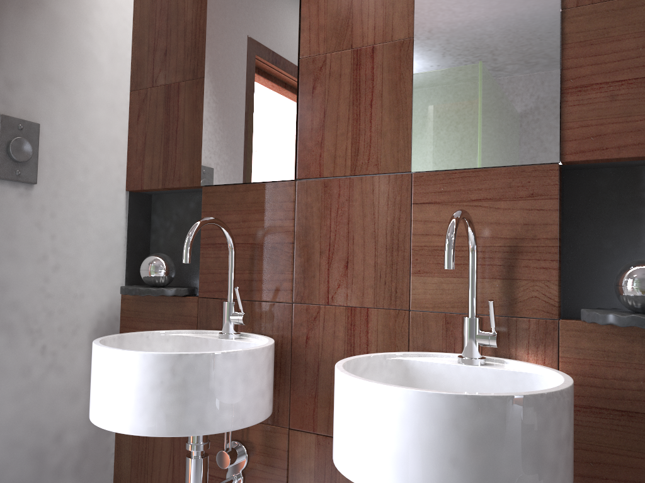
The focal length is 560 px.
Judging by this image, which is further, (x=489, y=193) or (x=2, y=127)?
(x=2, y=127)

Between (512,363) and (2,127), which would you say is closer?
(512,363)

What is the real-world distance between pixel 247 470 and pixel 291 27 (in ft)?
3.84

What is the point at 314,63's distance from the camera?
144 cm

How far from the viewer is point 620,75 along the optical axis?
3.59ft

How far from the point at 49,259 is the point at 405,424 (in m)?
1.13

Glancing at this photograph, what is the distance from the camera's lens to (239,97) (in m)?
1.55

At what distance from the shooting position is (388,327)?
4.26 ft

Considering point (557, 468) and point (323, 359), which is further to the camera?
point (323, 359)

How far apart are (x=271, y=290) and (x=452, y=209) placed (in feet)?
1.70

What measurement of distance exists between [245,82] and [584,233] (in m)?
0.94

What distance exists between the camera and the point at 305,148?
143 centimetres

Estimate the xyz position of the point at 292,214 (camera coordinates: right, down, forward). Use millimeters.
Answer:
(-77, -69, 1444)

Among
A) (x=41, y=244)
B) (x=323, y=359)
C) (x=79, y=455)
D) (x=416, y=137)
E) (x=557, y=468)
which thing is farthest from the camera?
(x=79, y=455)

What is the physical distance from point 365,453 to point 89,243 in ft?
3.66

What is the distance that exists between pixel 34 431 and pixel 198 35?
1190mm

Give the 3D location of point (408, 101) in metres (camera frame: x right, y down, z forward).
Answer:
(0.20, -0.33, 1.30)

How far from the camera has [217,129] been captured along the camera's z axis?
158 centimetres

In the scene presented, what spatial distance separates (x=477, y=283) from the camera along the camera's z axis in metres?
1.16

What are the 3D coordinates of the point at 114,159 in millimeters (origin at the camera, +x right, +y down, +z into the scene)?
(-638, -253, 1718)

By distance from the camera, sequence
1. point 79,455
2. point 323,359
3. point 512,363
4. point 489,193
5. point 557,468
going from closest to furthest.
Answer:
1. point 557,468
2. point 512,363
3. point 489,193
4. point 323,359
5. point 79,455

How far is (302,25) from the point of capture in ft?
4.79

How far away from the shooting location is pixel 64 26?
157cm
